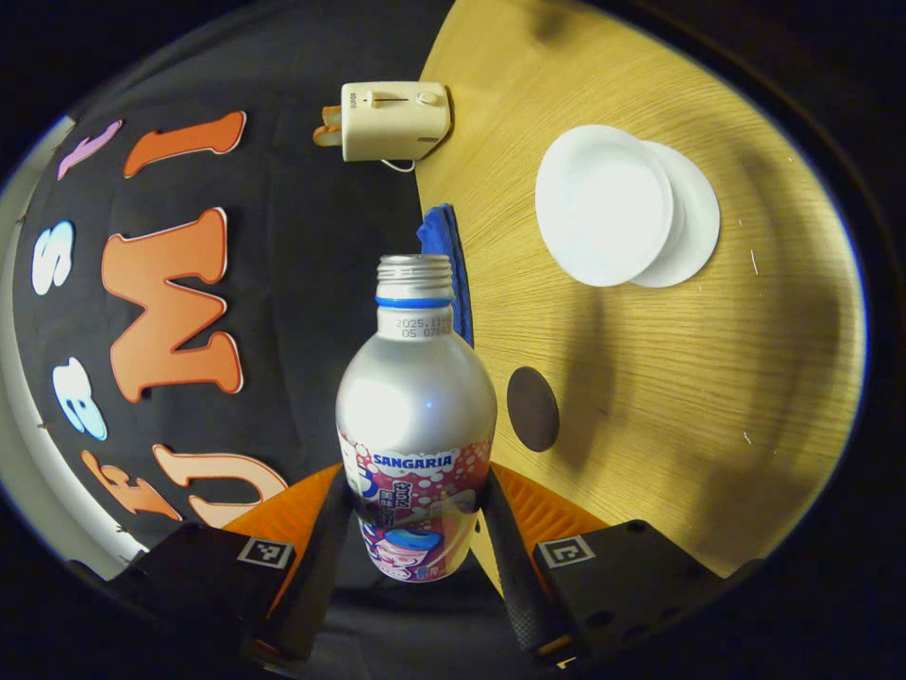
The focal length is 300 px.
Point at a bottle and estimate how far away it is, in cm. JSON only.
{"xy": [415, 409], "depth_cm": 8.8}
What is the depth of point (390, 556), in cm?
10.7
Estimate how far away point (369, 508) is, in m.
0.102
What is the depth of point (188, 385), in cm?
47.7
